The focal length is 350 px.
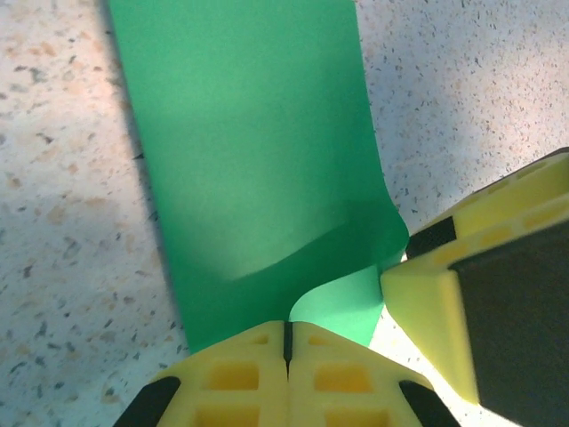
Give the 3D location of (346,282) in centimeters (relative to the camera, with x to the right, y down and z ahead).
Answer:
(2.1, 2.3, 11.7)

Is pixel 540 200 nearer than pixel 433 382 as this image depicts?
Yes

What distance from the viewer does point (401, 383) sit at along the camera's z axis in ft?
0.203

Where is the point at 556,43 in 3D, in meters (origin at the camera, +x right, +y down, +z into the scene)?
(0.204, -0.127, 0.258)

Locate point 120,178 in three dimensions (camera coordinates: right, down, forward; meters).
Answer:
(-0.044, -0.009, 0.093)

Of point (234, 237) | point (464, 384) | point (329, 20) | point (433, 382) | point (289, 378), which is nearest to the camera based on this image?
point (289, 378)

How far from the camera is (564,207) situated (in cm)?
7.5

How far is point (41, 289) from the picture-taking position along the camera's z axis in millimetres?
82

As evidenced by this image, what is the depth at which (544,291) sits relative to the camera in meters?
0.069

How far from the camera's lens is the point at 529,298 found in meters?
0.071

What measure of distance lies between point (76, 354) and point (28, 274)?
2.3 cm

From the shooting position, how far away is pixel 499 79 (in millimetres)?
209

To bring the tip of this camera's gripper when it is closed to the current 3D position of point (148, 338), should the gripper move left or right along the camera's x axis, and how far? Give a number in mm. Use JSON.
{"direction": "left", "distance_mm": 39}

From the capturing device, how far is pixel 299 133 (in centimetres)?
12.5

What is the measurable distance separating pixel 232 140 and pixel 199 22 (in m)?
0.036

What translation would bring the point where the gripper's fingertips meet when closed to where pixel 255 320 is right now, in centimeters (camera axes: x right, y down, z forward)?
(-1.1, 0.0, 1.8)

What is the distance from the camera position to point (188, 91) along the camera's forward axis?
102 millimetres

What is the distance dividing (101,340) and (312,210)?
76 millimetres

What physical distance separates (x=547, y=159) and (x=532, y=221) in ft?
0.201

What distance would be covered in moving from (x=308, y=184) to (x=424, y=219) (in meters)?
0.070

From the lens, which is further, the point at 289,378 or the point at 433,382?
the point at 433,382

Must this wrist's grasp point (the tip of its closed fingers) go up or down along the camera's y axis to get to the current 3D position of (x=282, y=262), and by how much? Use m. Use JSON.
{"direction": "up", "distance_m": 0.017}

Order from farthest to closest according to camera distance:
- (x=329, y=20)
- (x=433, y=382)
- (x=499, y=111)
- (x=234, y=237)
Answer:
(x=499, y=111)
(x=433, y=382)
(x=329, y=20)
(x=234, y=237)

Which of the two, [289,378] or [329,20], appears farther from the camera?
[329,20]

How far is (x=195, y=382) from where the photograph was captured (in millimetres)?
63

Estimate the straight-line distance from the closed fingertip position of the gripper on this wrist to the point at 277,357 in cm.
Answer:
2.3

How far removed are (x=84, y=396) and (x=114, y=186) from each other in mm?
54
